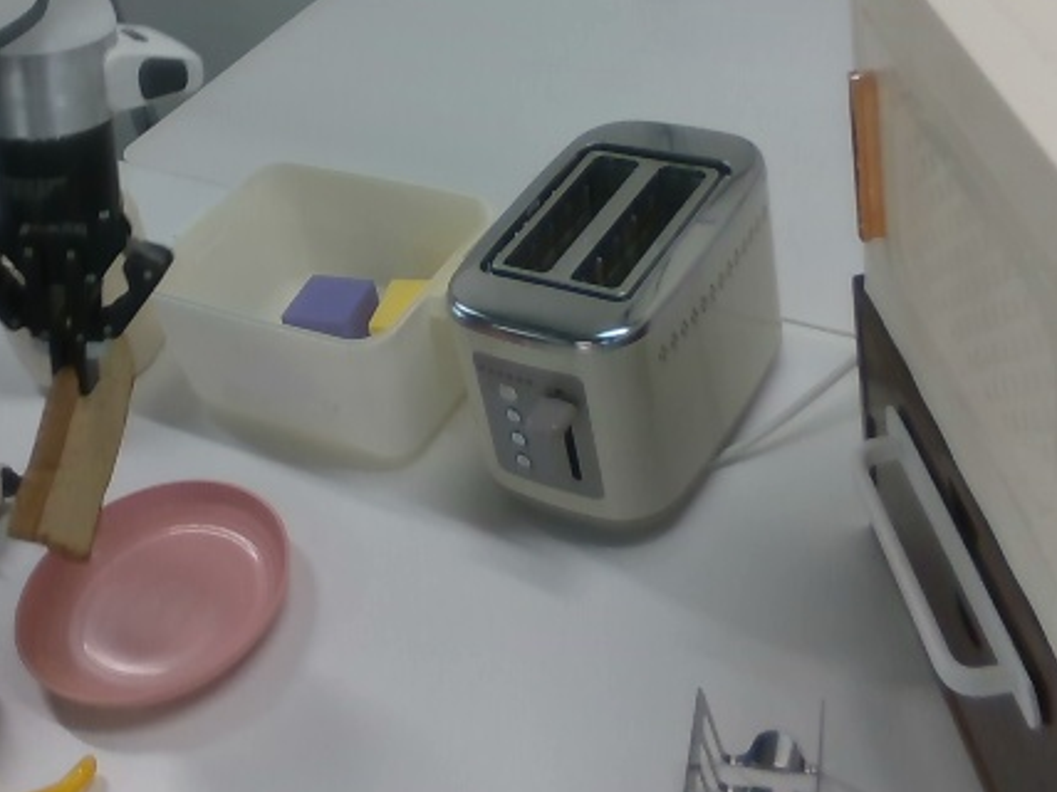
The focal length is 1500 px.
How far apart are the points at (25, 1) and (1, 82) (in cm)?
6.8
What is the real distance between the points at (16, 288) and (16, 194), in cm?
10.0
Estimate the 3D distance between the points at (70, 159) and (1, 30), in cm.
11.0
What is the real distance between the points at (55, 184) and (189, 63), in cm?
10.2
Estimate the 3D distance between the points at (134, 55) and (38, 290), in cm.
15.6
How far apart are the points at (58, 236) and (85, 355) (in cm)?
8.2
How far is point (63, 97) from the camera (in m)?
0.802
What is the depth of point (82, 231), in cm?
86.3
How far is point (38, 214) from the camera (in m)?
0.833
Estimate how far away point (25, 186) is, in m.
0.826
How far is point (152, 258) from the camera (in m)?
0.872
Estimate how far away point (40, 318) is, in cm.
89.4
